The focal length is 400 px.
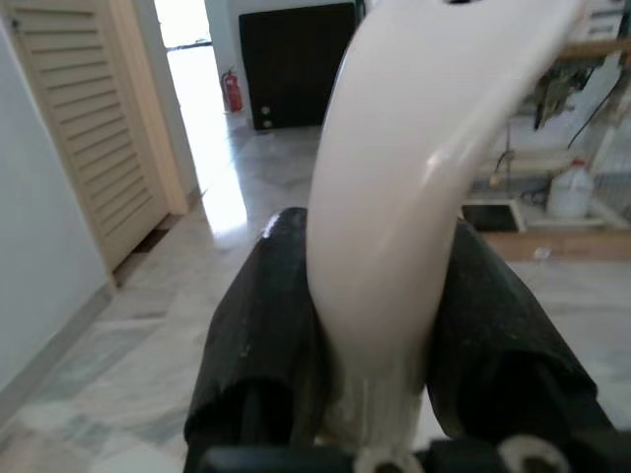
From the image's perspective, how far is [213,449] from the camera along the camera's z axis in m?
0.075

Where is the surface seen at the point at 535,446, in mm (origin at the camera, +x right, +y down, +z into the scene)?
(38, 37, 69)

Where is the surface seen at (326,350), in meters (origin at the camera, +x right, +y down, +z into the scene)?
(0.002, 0.019, 0.063)

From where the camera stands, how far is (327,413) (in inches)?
2.66

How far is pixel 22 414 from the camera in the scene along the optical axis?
3.196 feet

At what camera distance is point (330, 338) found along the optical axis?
0.062 m

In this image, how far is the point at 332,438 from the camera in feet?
0.218

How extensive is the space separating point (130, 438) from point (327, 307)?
1.056 m

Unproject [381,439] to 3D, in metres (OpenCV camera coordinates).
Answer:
(0.011, 0.035, 0.067)

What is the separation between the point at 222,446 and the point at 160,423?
1.017 meters

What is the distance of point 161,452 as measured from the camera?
0.879 meters

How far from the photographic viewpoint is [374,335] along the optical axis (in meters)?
0.060

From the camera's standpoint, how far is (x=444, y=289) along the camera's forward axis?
0.066 meters

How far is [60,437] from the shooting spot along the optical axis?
91.7 cm

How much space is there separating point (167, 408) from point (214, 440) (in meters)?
1.031
